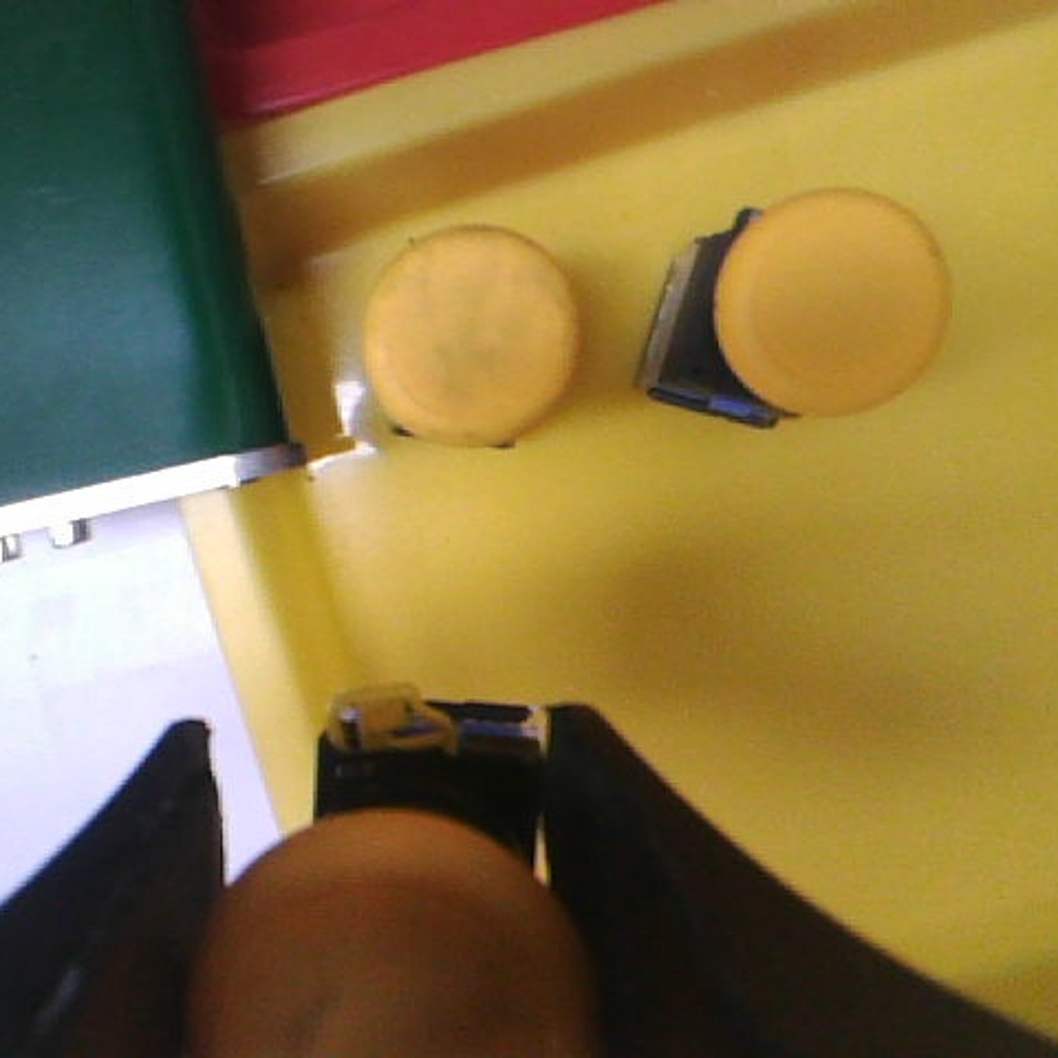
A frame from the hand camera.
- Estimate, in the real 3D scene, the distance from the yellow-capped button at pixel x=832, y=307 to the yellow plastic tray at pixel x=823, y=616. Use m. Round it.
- That's roughly 0.10 metres.
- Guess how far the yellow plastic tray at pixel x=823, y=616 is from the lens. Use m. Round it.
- It's 0.26 metres away.
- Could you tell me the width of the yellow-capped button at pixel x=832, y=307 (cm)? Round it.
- My estimate is 4 centimetres.
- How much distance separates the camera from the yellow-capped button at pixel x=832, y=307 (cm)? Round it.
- Approximately 18 centimetres.
